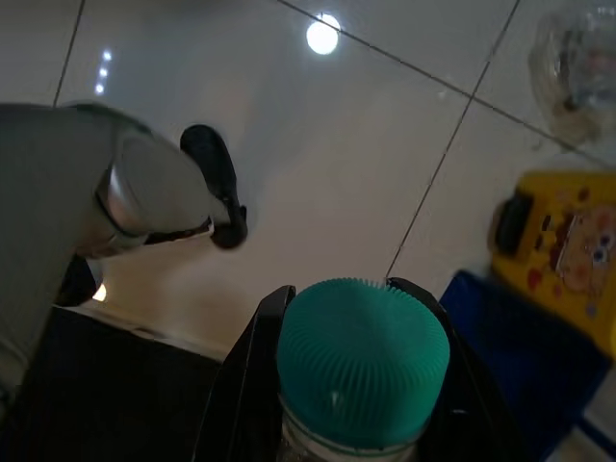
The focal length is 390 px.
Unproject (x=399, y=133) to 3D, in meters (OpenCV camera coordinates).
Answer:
(0.142, -0.143, 0.607)

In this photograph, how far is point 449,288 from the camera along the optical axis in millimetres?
661

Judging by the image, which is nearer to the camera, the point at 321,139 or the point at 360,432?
the point at 360,432

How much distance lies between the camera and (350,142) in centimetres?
60.2

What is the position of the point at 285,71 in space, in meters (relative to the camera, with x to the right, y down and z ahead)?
(-0.033, -0.223, 0.567)

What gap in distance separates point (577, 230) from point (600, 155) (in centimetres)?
20.7

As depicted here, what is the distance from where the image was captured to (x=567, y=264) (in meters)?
0.502

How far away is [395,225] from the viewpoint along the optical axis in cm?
63.4

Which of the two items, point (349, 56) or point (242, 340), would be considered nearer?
point (242, 340)

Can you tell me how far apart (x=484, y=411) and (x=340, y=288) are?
0.105ft

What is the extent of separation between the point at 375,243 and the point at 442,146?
0.610 ft

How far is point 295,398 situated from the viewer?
2.56 inches

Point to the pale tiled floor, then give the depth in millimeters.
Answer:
(318, 164), 601 millimeters

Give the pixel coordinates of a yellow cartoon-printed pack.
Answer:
(564, 253)

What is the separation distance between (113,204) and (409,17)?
504 mm

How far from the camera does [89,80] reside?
1.805 feet

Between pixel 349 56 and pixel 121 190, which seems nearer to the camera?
pixel 121 190

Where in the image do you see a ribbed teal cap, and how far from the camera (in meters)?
[362, 358], 0.062 meters

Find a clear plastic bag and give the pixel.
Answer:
[578, 67]

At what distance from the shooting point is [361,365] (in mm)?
61

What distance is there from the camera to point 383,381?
0.198 ft
